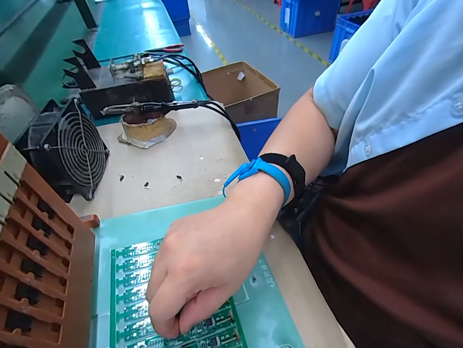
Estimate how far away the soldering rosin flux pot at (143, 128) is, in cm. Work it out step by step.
Endpoints: (122, 128), (177, 125)
Real span ≈ 11.0 cm
Span in the image = √((177 - 122)² + (128 - 125)²) = 55 px
Focal length ≈ 230 px
Distance = focal length · real span / span in the image = 230 · 11.0 / 55 = 46.0 cm
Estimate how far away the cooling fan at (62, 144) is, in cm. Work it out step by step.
Endpoints: (38, 114), (100, 182)
Real span ≈ 14.4 cm
Span in the image = √((100 - 38)² + (182 - 114)²) = 92 px
Distance = focal length · real span / span in the image = 230 · 14.4 / 92 = 36.0 cm
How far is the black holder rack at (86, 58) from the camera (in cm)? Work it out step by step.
Endpoints: (82, 38), (82, 89)
Real span ≈ 10.7 cm
Span in the image = 89 - 38 = 51 px
Distance = focal length · real span / span in the image = 230 · 10.7 / 51 = 48.3 cm
